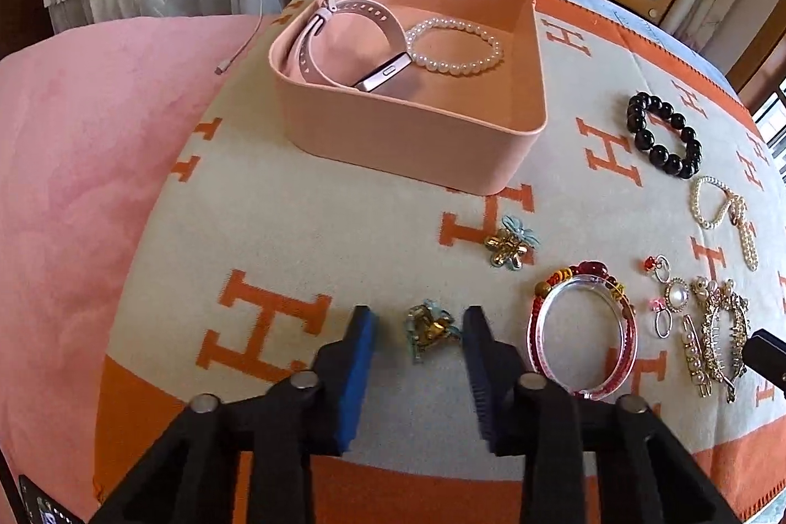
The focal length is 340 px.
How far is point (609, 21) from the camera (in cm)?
31.0
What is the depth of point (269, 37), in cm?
20.3
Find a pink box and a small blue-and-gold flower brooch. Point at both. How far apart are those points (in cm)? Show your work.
Pink box: at (415, 133), depth ≈ 13.3 cm
Small blue-and-gold flower brooch: at (428, 331), depth ≈ 12.7 cm
Difference in the image plane ≈ 7.8 cm
Depth difference = 13.3 - 12.7 = 0.6 cm
Distance = sqrt(difference in the image plane^2 + depth difference^2) = sqrt(7.8^2 + 0.6^2) = 7.8 cm
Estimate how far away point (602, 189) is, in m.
0.177
